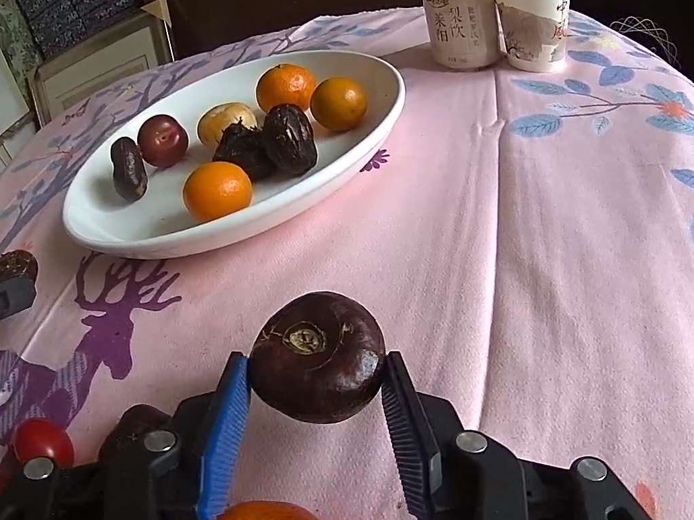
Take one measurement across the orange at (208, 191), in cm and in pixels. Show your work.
True size ≈ 3.7 cm
Endpoints: (183, 201), (248, 177)
Size in pixels = √((248 - 183)² + (201 - 177)²) = 69 px
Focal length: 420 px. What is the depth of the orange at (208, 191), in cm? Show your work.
Distance = focal length × true size / size in pixels = 420 × 3.7 / 69 = 22.5 cm
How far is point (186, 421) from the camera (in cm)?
8.4
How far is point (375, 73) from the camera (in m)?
0.283
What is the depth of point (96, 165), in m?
0.305
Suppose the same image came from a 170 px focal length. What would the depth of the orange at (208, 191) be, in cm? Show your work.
Distance = focal length × true size / size in pixels = 170 × 3.7 / 69 = 9.1 cm
